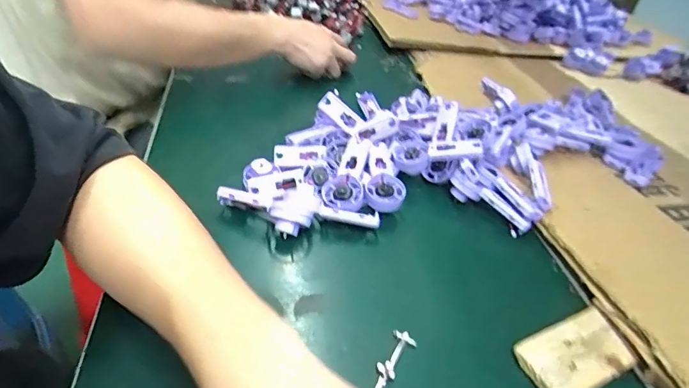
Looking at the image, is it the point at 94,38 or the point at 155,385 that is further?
the point at 94,38

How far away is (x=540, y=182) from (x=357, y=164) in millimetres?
190

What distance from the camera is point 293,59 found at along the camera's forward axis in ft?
2.125

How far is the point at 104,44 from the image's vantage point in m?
0.493

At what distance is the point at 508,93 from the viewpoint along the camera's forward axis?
0.604 m

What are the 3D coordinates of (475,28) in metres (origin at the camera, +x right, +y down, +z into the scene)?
(0.269, -0.339, 0.871)

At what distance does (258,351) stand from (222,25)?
0.435 m

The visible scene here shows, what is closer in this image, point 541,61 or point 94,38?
point 94,38

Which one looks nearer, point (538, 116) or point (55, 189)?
point (55, 189)

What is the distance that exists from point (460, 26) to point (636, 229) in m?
0.593

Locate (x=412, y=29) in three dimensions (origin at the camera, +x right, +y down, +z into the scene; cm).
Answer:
(14.5, -34.8, 90.3)

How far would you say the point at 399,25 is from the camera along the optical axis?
0.927 meters

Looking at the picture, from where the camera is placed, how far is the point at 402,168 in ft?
1.537

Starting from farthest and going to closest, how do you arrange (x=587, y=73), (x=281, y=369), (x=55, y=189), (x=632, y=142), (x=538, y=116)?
1. (x=587, y=73)
2. (x=538, y=116)
3. (x=632, y=142)
4. (x=55, y=189)
5. (x=281, y=369)

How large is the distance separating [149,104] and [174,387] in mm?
584

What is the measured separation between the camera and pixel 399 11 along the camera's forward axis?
3.121 ft

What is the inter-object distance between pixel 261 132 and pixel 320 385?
0.381 metres

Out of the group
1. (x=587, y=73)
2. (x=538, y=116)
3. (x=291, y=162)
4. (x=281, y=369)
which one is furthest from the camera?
(x=587, y=73)

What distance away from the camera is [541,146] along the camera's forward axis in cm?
50.7

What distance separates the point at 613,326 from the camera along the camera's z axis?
33.7 cm

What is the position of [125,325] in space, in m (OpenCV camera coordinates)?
(-0.153, 0.092, 0.297)

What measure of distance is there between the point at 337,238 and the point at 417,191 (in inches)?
4.82

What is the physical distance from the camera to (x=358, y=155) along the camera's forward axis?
0.452 m
